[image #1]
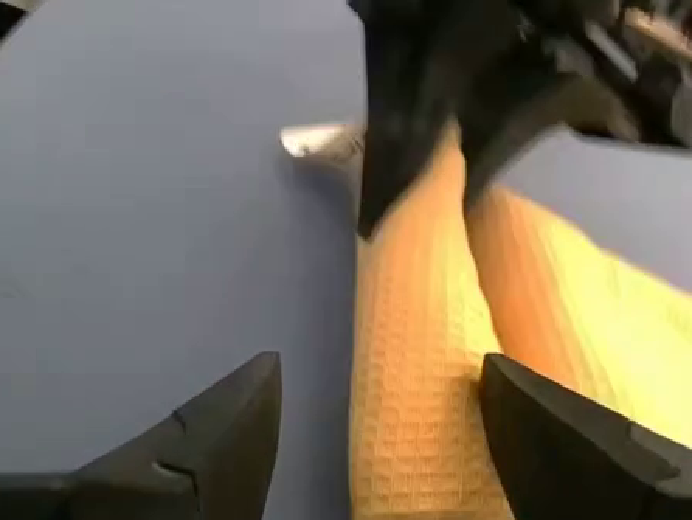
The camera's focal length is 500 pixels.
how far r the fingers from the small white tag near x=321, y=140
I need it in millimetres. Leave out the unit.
116
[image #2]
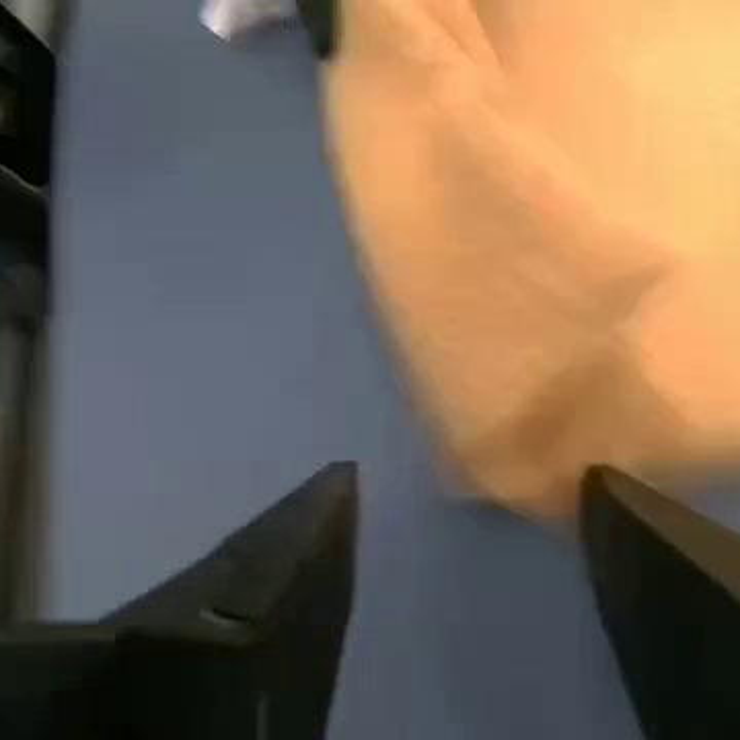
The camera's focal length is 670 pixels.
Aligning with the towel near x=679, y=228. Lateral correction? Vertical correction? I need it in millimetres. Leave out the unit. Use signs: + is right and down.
[+41, -36]
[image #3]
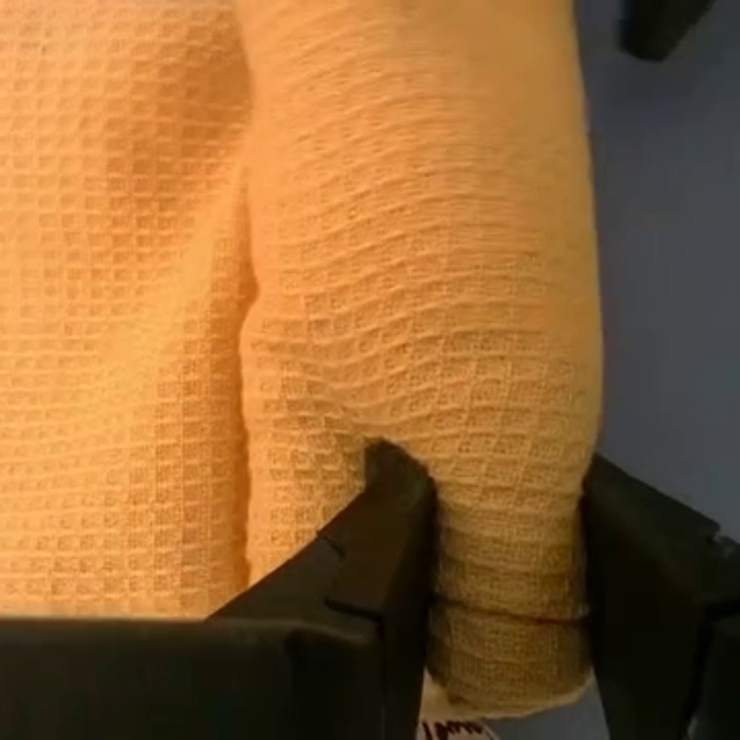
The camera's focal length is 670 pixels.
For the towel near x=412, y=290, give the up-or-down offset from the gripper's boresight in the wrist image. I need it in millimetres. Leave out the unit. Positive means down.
-36
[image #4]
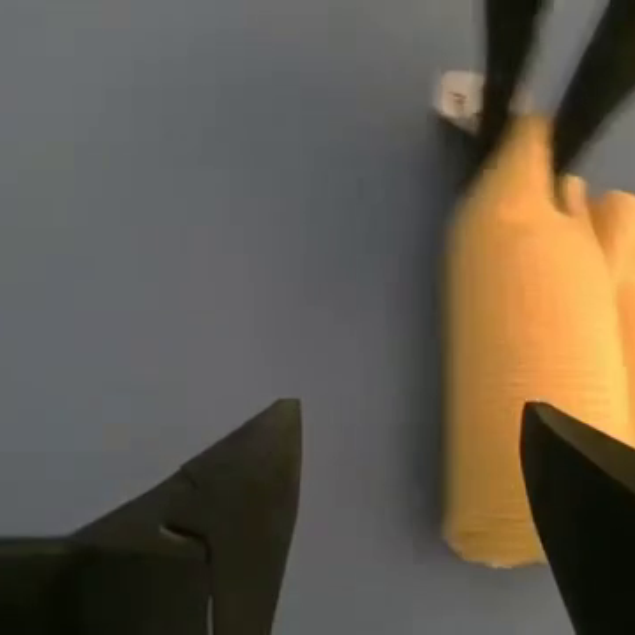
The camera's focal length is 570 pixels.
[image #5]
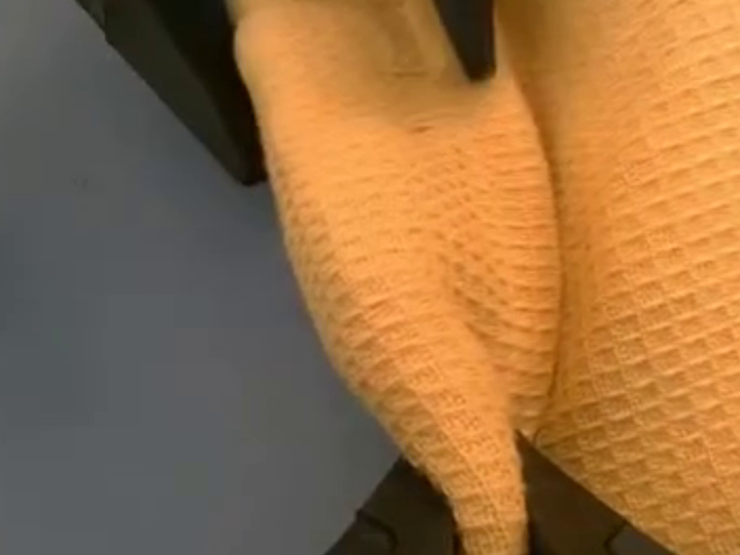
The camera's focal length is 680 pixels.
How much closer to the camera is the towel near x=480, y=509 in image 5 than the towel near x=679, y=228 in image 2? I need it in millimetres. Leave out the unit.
50
